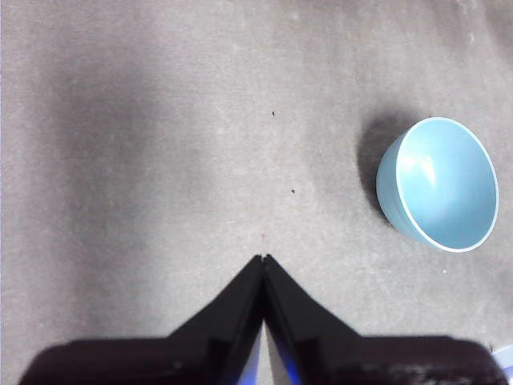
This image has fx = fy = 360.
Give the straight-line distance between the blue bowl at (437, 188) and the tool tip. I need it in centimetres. 30.2 cm
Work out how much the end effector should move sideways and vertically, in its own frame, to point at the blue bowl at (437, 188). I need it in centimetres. 17.4 cm right, 5.3 cm down
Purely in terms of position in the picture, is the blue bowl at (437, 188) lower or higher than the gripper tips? higher
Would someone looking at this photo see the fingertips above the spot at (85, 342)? yes
